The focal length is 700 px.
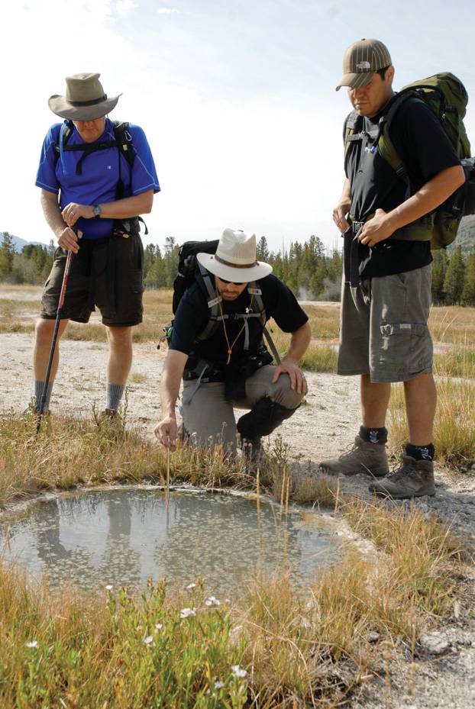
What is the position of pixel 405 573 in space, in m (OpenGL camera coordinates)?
(0.70, -0.91, -2.89)

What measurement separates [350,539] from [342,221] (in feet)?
6.35

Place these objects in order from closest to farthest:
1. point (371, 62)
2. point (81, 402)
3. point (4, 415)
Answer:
point (371, 62) → point (4, 415) → point (81, 402)

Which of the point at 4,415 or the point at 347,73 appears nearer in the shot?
the point at 347,73

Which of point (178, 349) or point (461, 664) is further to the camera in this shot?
point (178, 349)

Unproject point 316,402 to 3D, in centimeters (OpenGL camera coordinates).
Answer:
(83, -51, -734)

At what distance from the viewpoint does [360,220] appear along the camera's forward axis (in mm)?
4121

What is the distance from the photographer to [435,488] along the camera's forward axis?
4320 millimetres

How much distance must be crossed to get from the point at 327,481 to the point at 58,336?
83.7 inches

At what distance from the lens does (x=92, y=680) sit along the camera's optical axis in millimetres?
2043

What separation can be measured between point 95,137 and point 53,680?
3.71 metres

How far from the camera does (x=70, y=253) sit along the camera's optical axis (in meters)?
4.77

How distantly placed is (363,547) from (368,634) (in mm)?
758

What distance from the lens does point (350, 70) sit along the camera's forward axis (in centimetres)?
380

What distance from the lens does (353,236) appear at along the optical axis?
4.18 meters

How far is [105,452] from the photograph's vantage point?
440 centimetres

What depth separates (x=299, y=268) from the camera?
78.4 metres

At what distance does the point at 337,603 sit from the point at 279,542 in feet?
1.90

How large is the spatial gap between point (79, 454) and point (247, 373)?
1263 mm

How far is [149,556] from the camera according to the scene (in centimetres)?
314

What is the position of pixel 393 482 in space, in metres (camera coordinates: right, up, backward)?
(0.93, -0.76, -4.12)

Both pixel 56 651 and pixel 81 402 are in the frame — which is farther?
pixel 81 402

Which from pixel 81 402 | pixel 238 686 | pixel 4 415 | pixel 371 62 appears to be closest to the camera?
pixel 238 686
